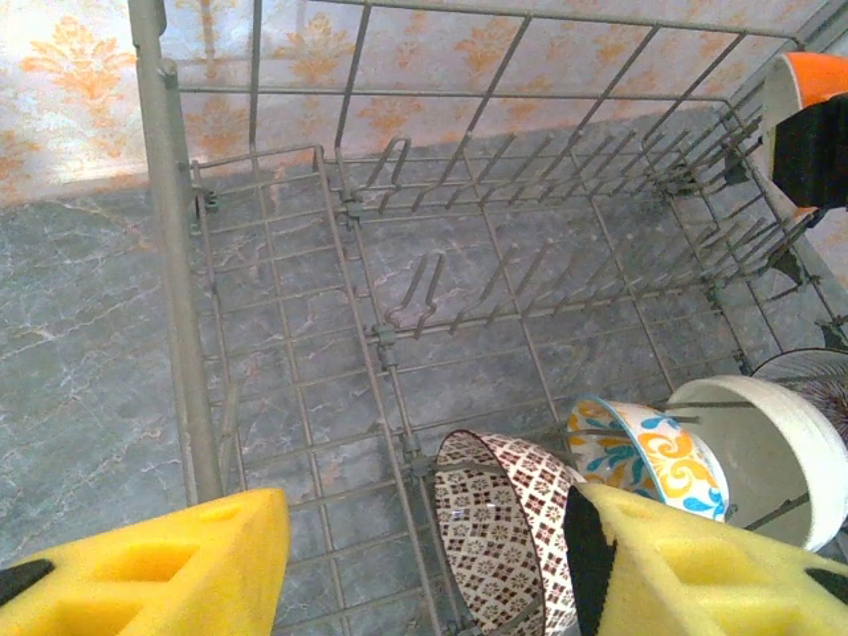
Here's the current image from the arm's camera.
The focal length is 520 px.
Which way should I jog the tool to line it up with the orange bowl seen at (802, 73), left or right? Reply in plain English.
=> The lateral correction needed for the orange bowl seen at (802, 73) is to the right.
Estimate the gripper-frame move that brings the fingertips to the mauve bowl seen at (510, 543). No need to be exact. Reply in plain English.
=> To land the fingertips on the mauve bowl seen at (510, 543), translate the gripper 5 cm right, 19 cm down and 16 cm forward.
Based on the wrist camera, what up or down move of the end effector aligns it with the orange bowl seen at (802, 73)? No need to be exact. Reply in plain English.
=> The tool-frame vertical offset from the gripper line to the orange bowl seen at (802, 73) comes out to 7 cm up.
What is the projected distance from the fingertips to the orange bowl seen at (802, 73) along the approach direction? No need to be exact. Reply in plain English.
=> Ignoring sideways offset, the orange bowl seen at (802, 73) is ahead of the fingertips along the approach axis by 31 cm.
